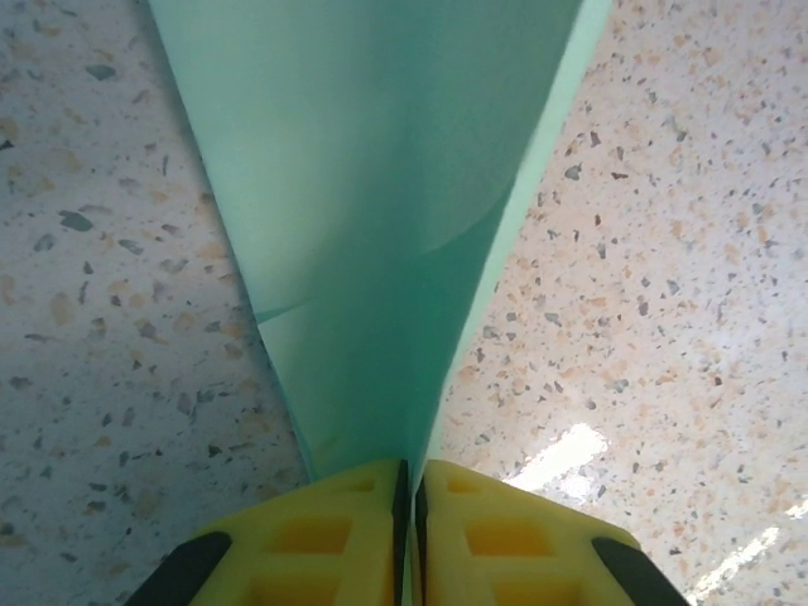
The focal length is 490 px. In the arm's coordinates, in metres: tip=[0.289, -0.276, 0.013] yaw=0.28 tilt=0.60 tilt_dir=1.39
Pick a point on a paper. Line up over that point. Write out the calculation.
Paper: at (376, 135)
Spot straight below the gripper: (406, 478)
Offset right in the image ≈ -0.008 m
Offset up in the image ≈ 0.066 m
Image right, in the arm's axes = (cos(yaw), sin(yaw)) = (cos(0.28), sin(0.28)) = (0.961, 0.276)
Image up, in the arm's axes = (-sin(yaw), cos(yaw)) = (-0.276, 0.961)
Move = offset right × image right + offset up × image up = -0.008 × (0.961, 0.276) + 0.066 × (-0.276, 0.961) = (-0.026, 0.061) m
New position = tip + move = (0.289, -0.276) + (-0.026, 0.061) = (0.263, -0.215) m
Length of the move = √((-0.026)² + 0.061²) = 0.066 m
Lined up already (within 0.02 m)? 0.066 ≥ 0.02, so no
